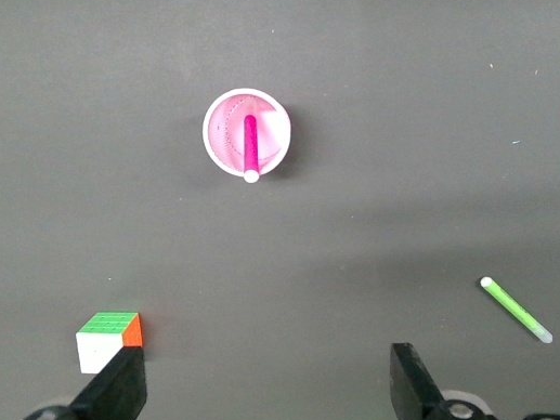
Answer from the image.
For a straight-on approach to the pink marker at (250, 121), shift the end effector 41mm left and 138mm up.
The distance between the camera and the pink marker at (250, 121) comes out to 472mm.
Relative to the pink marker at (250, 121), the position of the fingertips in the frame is lower.
